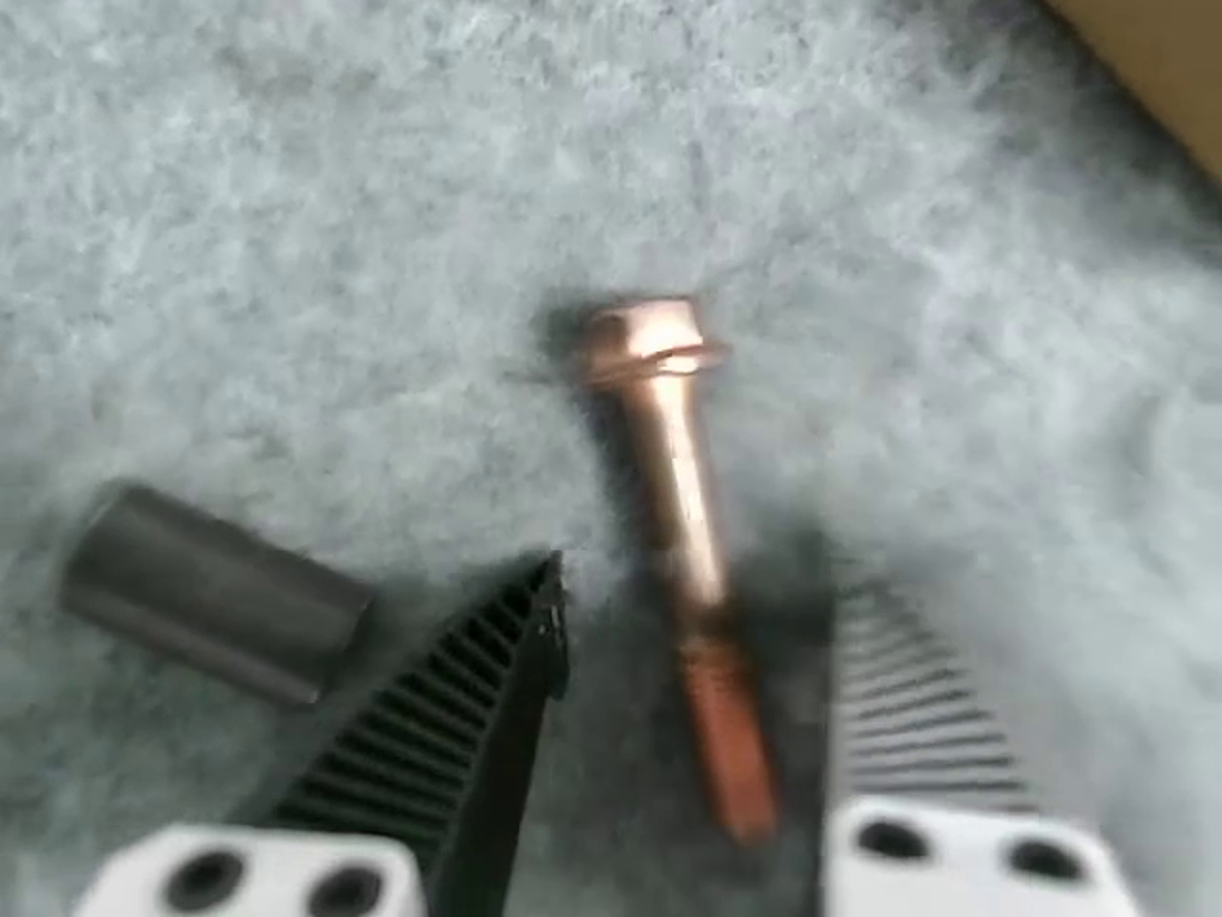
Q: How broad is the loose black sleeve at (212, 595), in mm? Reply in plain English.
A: For the loose black sleeve at (212, 595), the width is 18 mm.
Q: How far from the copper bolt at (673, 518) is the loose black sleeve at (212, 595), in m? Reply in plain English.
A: The segment joining the loose black sleeve at (212, 595) and the copper bolt at (673, 518) has a length of 0.06 m.
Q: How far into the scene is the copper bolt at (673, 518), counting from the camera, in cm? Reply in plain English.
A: Looking through the camera, the copper bolt at (673, 518) is about 11 cm away.
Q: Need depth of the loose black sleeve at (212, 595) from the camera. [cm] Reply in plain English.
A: The camera is separated from the loose black sleeve at (212, 595) by 11 cm.
